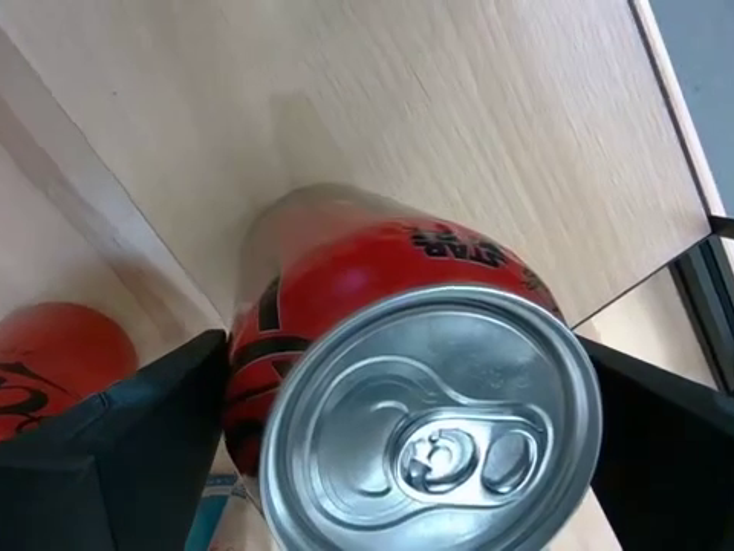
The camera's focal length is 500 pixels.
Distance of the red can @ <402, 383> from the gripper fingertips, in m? 0.033 metres
